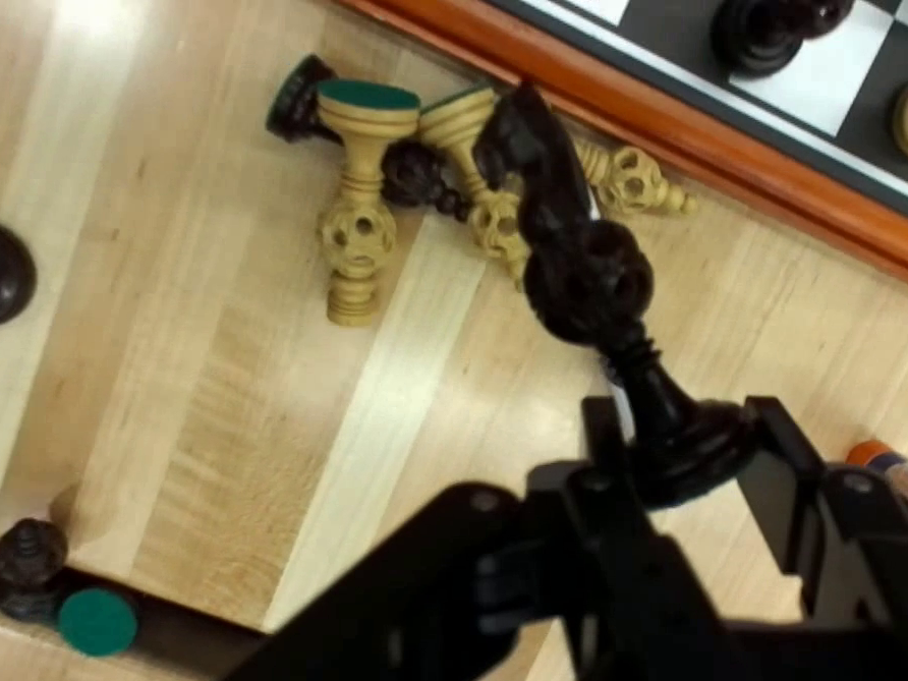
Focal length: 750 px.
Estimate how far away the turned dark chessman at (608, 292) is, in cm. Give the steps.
Real size ≈ 2.4 cm
Edge pixels: (547, 328), (651, 268)
Size in the image = √((651 - 547)² + (328 - 268)²) = 120 px
Depth = focal length × real size / size in the image = 750 × 2.4 / 120 = 15.0 cm
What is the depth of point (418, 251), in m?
0.261
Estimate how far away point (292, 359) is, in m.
0.266
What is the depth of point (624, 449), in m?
0.141
